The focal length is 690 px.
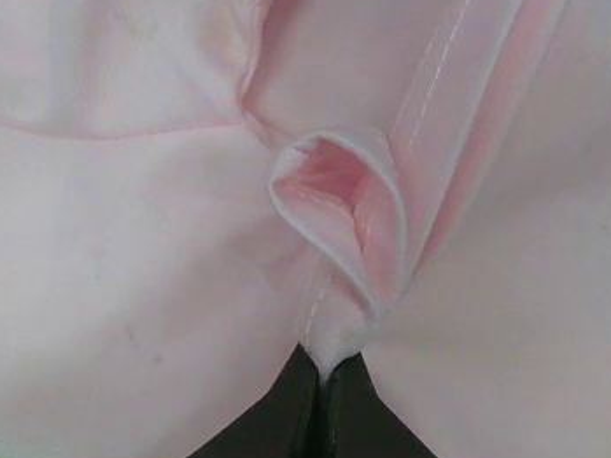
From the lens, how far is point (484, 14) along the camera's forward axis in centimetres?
18.2

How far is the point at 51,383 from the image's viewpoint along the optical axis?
0.188 metres

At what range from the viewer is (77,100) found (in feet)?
0.608

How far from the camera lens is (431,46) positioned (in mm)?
190

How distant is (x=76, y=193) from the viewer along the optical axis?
0.187 metres

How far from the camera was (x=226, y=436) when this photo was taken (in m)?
0.092

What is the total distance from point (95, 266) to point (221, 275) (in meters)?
0.033

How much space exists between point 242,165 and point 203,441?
7.6cm

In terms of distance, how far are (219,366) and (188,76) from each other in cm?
7.8

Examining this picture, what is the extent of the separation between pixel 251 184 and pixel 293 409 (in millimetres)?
93

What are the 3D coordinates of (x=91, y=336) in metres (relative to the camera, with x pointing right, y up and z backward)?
(-0.057, -0.029, -0.187)

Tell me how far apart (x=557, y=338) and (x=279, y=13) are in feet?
0.393

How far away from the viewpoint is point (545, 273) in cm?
18.9

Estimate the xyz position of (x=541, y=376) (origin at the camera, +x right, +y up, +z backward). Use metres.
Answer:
(0.068, -0.043, -0.191)

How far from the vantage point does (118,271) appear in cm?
18.6

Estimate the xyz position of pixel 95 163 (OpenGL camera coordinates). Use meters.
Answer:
(-0.055, 0.017, -0.188)

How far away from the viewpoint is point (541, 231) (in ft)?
0.622

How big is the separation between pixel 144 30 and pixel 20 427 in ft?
0.367
